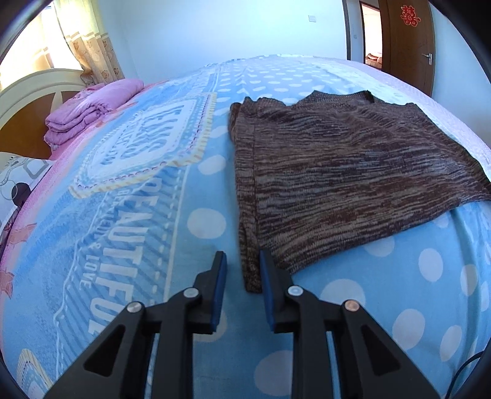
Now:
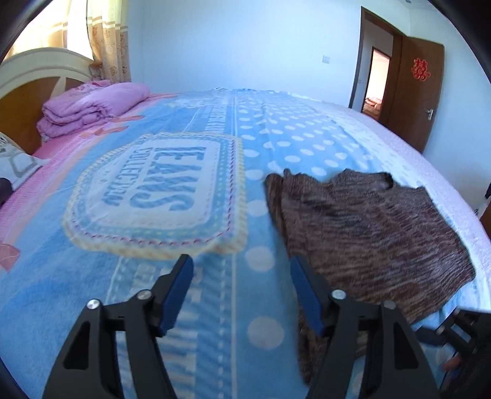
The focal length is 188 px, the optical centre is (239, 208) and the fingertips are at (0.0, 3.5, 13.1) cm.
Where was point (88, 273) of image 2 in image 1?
[83, 210]
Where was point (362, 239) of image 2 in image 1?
[327, 138]
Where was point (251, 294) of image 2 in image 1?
[197, 191]
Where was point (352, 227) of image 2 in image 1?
[313, 127]
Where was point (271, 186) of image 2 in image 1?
[231, 113]
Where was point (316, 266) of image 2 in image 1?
[259, 158]
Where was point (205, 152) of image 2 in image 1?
[183, 108]
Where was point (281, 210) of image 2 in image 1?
[235, 125]
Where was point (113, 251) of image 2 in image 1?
[102, 190]
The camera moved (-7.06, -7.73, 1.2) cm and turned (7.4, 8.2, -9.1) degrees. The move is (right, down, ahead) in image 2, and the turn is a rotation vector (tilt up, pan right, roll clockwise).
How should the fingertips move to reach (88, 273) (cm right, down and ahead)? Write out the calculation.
In image 1: (83, 210)
Lens distortion: too large to triangulate
Depth by eye ~ 14.0 cm
Right of the camera ~ -15.7 cm
Down from the camera ~ 6.7 cm
Offset = (right, down, depth) - fingertips = (-15.7, 6.7, 14.0) - (0.0, 3.5, 13.1) = (-15.7, 3.2, 0.9) cm
Between the fingers? no
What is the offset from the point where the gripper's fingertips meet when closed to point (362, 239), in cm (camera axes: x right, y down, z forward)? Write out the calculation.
In image 1: (327, 138)
Lens distortion: too large to triangulate
Depth by eye ~ 19.6 cm
Right of the camera ~ 15.3 cm
Down from the camera ~ 3.9 cm
Offset = (right, down, depth) - fingertips = (15.3, 3.9, 19.6) - (0.0, 3.5, 13.1) = (15.3, 0.4, 6.5) cm
Between the fingers? no
